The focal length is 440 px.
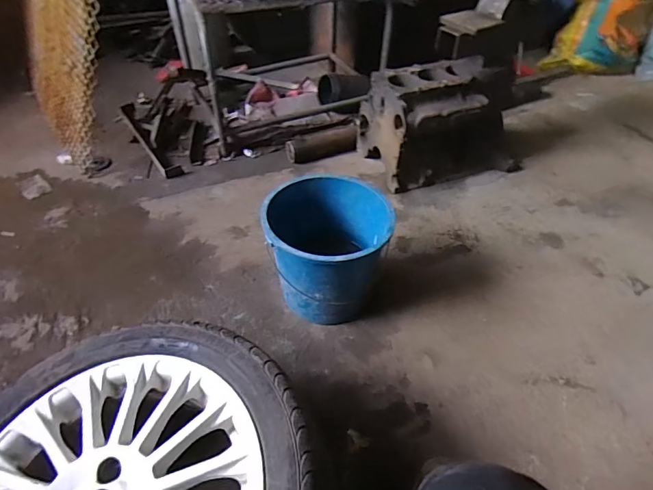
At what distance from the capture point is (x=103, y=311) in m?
1.07

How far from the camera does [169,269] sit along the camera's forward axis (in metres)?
1.18

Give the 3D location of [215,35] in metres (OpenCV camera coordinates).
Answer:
(-0.526, -0.996, 2.075)

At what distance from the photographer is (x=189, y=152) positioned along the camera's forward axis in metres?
1.61

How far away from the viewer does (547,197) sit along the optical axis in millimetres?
1468

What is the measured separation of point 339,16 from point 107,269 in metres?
1.47

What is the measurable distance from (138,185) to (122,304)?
51.4cm

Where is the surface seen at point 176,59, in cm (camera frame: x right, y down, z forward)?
(-75.6, -93.9, 220.1)

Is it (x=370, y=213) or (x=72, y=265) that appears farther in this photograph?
(x=72, y=265)

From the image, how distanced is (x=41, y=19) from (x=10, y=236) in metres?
0.85

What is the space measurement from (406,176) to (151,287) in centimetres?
84.0

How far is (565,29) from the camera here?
7.257ft

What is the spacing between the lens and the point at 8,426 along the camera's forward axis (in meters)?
0.65

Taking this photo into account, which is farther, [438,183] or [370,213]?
[438,183]

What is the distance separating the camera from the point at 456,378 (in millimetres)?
952

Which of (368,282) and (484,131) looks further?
(484,131)

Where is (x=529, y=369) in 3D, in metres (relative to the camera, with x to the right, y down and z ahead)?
(0.453, 0.277, 0.973)

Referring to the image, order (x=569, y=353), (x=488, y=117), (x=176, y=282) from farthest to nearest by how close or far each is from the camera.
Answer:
(x=488, y=117) > (x=176, y=282) > (x=569, y=353)

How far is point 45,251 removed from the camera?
1211 mm

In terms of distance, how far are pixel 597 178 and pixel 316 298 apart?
4.010 ft

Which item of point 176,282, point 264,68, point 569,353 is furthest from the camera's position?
point 264,68

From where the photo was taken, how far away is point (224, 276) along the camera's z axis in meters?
1.17

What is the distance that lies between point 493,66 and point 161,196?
1.13 meters
